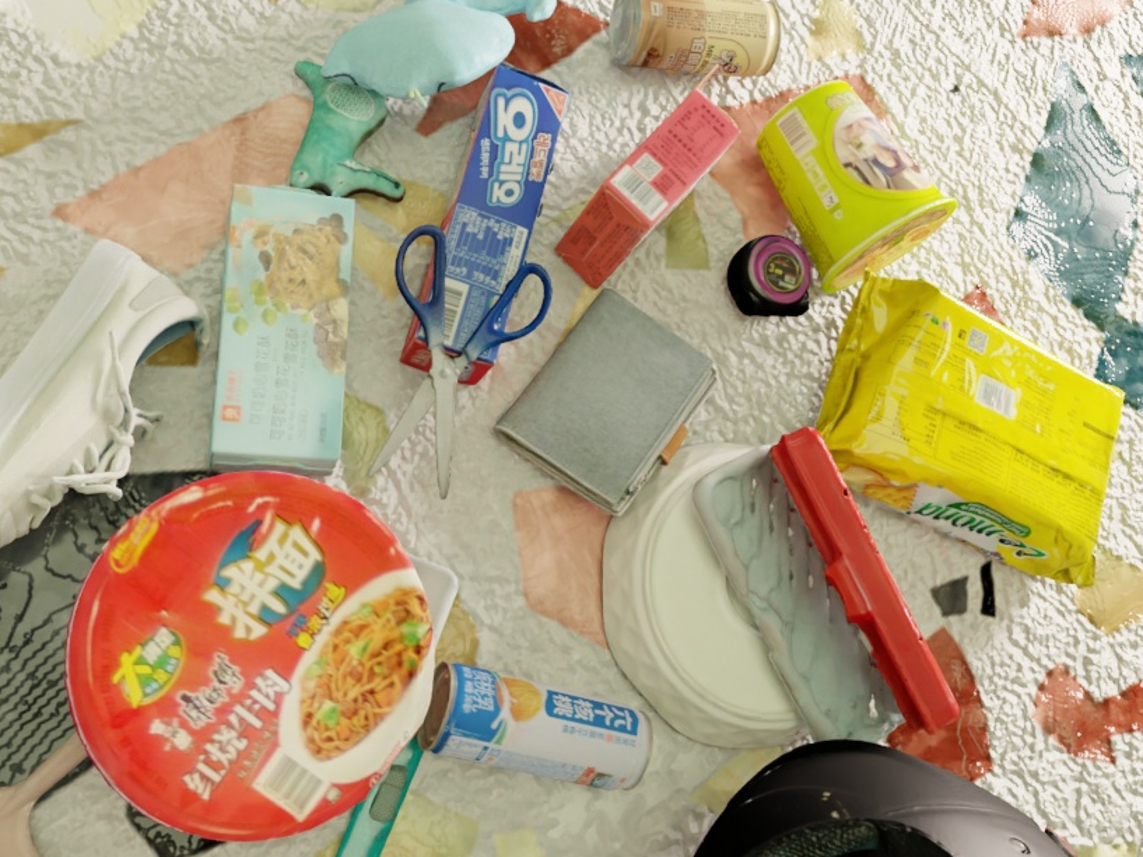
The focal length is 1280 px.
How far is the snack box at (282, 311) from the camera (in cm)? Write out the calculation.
Endpoints: (289, 186), (275, 468)
Physical size ≈ 17.2 cm
Apparent size = sqrt((289 - 275)^2 + (468 - 186)^2) = 282 px
Depth = focal length * physical size / apparent size = 1280 * 17.2 / 282 = 78.1 cm
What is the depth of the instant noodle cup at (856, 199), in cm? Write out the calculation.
Endpoints: (786, 104), (897, 260)
Physical size ≈ 13.8 cm
Apparent size = sqrt((897 - 786)^2 + (260 - 104)^2) = 191 px
Depth = focal length * physical size / apparent size = 1280 * 13.8 / 191 = 92.5 cm
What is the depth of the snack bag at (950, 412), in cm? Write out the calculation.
Endpoints: (832, 363), (1105, 494)
Physical size ≈ 21.7 cm
Apparent size = sqrt((1105 - 832)^2 + (494 - 363)^2) = 303 px
Depth = focal length * physical size / apparent size = 1280 * 21.7 / 303 = 91.7 cm
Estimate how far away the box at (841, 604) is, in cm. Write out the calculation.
Endpoints: (742, 455), (885, 735)
Physical size ≈ 19.8 cm
Apparent size = sqrt((885 - 742)^2 + (735 - 455)^2) = 314 px
Depth = focal length * physical size / apparent size = 1280 * 19.8 / 314 = 80.7 cm
